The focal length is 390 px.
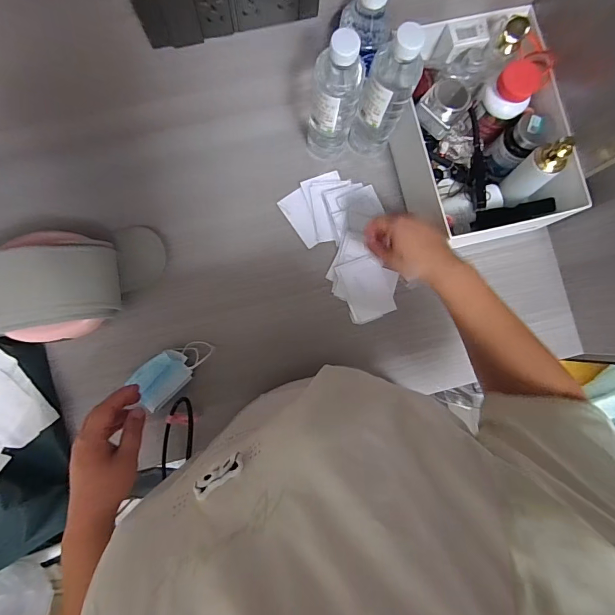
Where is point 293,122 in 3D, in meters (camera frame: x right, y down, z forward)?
(-0.022, -0.289, 0.602)

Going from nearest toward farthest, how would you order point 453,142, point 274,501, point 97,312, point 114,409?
point 274,501, point 114,409, point 97,312, point 453,142

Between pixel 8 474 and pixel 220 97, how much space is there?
1.941 feet

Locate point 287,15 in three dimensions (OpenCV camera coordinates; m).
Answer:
(-0.023, -0.336, 0.443)

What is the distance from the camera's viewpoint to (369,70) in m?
0.47

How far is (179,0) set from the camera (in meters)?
0.40

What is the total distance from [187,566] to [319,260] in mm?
454

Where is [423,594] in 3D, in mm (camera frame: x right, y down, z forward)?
(55, 135, 181)

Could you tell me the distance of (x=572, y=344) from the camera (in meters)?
0.62

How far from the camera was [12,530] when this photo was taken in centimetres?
51.4

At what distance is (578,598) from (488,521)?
4.3 cm

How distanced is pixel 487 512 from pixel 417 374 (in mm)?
394

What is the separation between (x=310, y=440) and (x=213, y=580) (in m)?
0.10

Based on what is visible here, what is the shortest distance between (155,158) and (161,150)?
0.055 feet

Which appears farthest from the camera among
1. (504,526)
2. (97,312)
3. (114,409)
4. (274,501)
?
(97,312)

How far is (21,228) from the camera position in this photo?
63.1 cm

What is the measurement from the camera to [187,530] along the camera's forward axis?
10.51 inches

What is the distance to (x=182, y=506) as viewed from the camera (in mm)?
293

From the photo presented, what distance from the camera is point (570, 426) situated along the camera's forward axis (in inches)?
12.26

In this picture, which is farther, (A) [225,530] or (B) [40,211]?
(B) [40,211]

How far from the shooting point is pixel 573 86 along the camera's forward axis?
0.50 metres

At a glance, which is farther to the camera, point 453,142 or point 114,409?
point 453,142

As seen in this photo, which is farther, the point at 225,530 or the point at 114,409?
the point at 114,409
